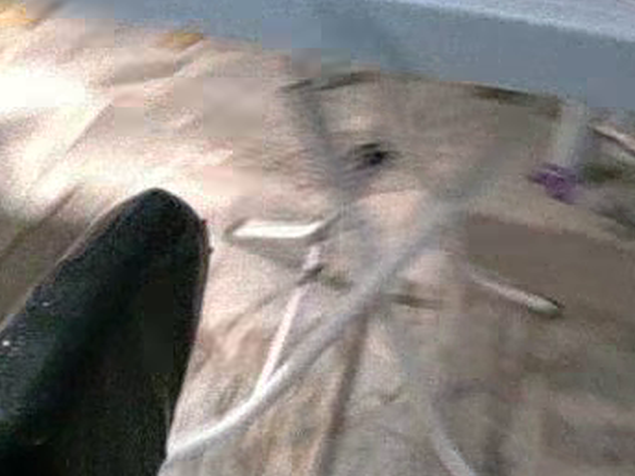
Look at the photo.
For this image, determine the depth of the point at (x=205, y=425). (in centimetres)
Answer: 103
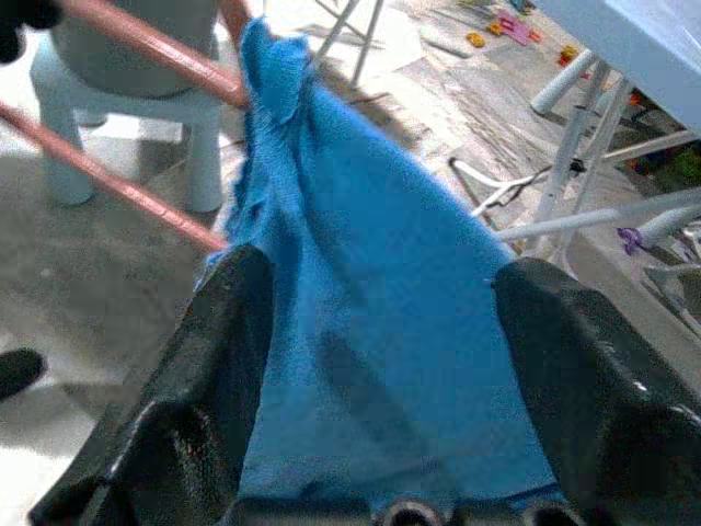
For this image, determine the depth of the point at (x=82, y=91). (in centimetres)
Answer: 70
